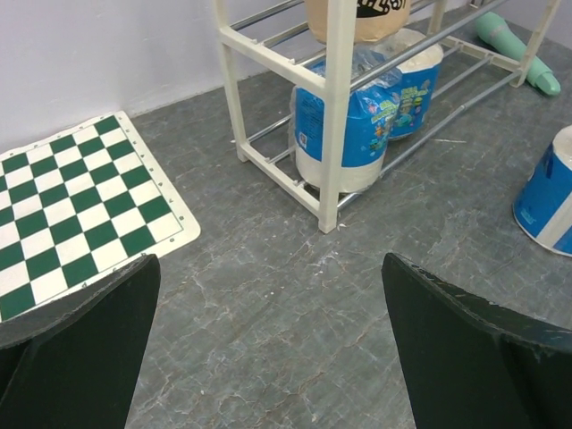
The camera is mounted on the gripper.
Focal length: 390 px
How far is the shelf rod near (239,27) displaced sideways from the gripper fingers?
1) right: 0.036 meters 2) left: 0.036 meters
2) left: 0.036 meters
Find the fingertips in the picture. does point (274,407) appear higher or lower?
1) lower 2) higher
1) lower
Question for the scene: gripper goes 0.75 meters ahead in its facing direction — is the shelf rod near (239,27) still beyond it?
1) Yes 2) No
2) No
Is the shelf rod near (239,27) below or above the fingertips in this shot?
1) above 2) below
1) above
